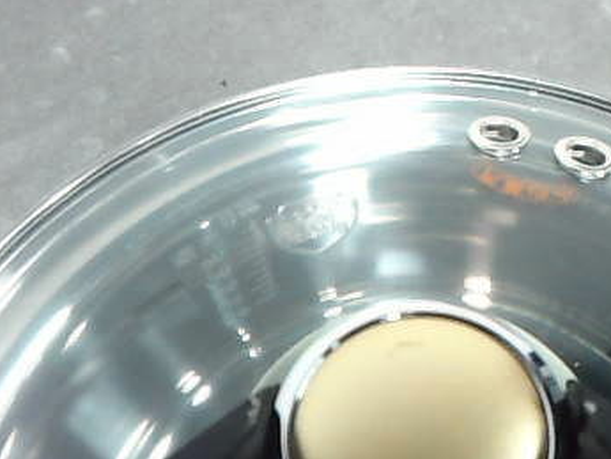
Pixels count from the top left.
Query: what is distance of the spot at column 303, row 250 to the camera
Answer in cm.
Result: 21.6 centimetres
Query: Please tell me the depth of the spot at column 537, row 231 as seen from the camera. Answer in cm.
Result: 20.3 centimetres
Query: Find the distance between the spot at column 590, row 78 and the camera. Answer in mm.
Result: 396 millimetres
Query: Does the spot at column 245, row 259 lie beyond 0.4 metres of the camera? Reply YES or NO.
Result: NO
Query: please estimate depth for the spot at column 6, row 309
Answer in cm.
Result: 20.6 centimetres
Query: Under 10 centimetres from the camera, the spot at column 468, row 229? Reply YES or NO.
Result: NO
